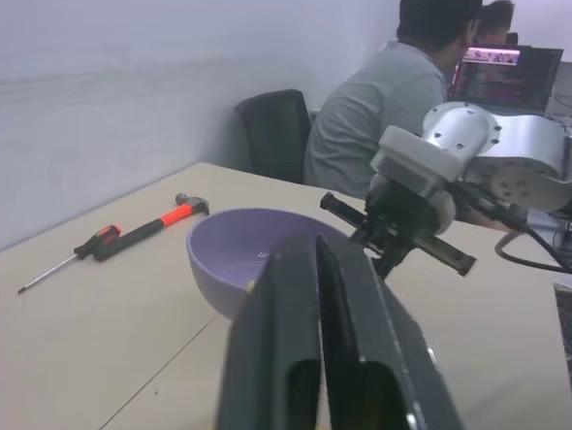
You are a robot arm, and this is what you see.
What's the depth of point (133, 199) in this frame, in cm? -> 75.1 cm
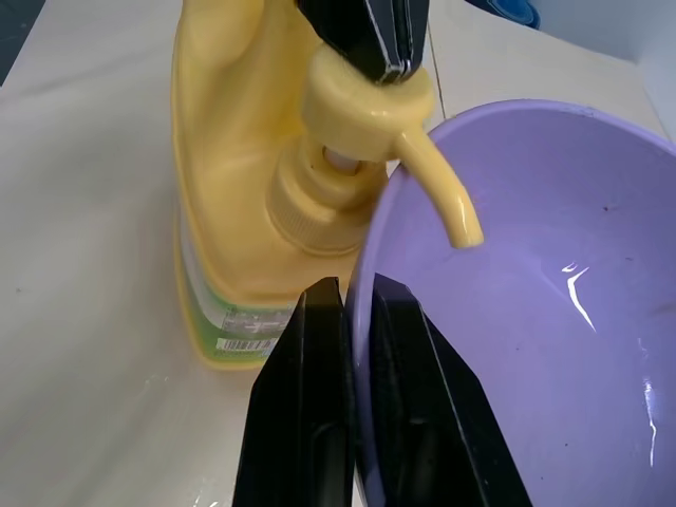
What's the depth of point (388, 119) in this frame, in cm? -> 8.1 cm
